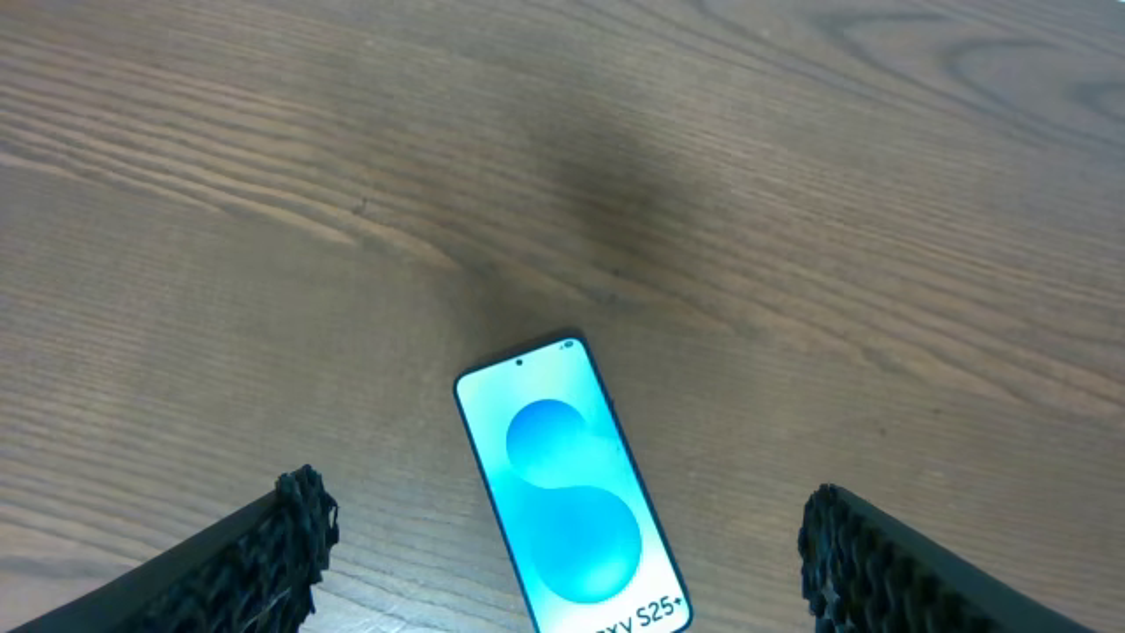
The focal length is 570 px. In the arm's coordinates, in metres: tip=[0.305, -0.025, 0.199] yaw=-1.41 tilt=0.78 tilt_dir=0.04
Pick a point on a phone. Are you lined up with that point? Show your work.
Phone: pixel (600, 577)
Spot straight below the gripper: (511, 509)
Gap right in the image ≈ 0.044 m
Gap up in the image ≈ -0.030 m
Image right, in the arm's axes = (cos(yaw), sin(yaw)) = (cos(-1.41), sin(-1.41)) = (0.160, -0.987)
Image up, in the arm's axes = (-sin(yaw), cos(yaw)) = (0.987, 0.160)
Move = gap right × image right + gap up × image up = 0.044 × (0.160, -0.987) + (-0.030) × (0.987, 0.160) = (-0.023, -0.048) m
Goal = tip + move = (0.305, -0.025) + (-0.023, -0.048) = (0.282, -0.073) m
Distance to move = √((-0.023)² + (-0.048)²) = 0.053 m
Lined up (within 0.02 m)? 0.053 ≥ 0.02, so no
